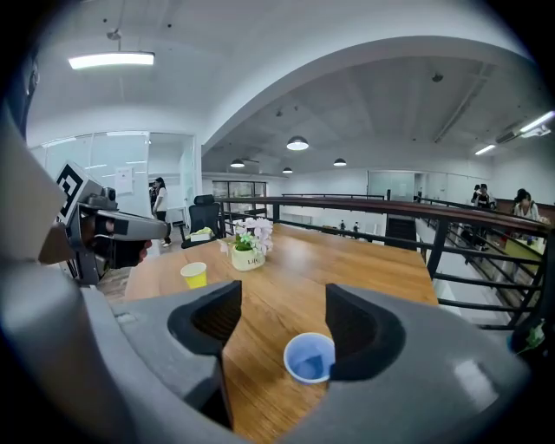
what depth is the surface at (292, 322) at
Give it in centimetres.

25.2 cm

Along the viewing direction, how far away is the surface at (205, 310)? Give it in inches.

2.0 in

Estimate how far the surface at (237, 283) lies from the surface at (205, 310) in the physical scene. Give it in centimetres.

4.1 cm

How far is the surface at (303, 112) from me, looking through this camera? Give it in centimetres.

310.5 cm

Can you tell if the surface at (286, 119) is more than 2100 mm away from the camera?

yes

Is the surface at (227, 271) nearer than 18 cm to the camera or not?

no

